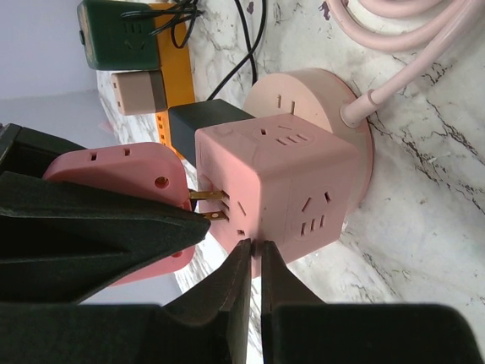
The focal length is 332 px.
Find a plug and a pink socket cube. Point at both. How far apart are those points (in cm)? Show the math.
Plug: pixel (118, 177), depth ~ 13.2 cm
Pink socket cube: pixel (279, 177), depth ~ 13.4 cm
Gap in the image plane ~ 6.4 cm
Depth gap = 13.4 - 13.2 = 0.2 cm
Straight-line distance = sqrt(gap in the image plane**2 + depth gap**2) = sqrt(6.4**2 + 0.2**2) = 6.4 cm
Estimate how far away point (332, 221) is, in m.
0.170
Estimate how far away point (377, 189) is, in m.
0.194
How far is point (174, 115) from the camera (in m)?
0.223
